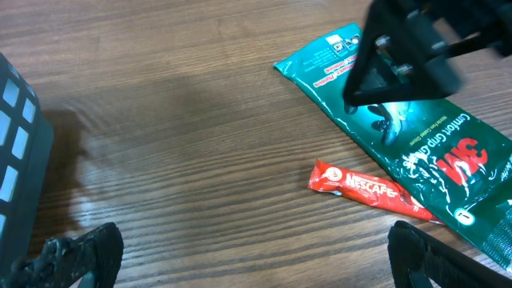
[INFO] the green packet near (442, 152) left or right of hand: right
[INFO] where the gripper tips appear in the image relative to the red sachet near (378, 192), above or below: below
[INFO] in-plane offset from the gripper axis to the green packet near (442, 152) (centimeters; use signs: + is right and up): [19, -5]
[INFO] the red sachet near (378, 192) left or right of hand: right
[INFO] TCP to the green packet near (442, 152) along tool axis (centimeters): 16
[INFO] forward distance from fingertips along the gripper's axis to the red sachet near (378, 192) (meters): 0.13
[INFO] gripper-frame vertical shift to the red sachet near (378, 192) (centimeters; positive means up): -8
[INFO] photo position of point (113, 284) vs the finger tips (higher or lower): lower
